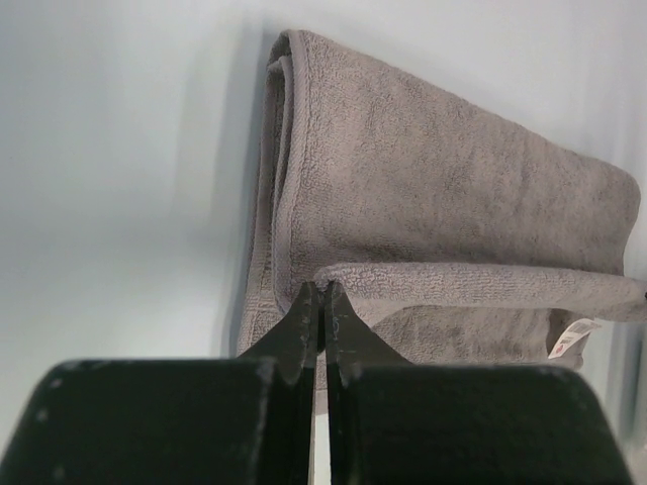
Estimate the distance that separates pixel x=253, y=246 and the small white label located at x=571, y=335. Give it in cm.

Somewhere around 31.3 cm.

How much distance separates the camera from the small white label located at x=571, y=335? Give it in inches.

13.7 in or so.

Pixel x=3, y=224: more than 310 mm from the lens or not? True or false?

False

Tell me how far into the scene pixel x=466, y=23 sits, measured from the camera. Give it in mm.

Somewhere near 272 mm.

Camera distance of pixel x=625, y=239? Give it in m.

I'd estimate 0.386 m.

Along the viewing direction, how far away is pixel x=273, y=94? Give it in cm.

Approximately 18.9 cm.

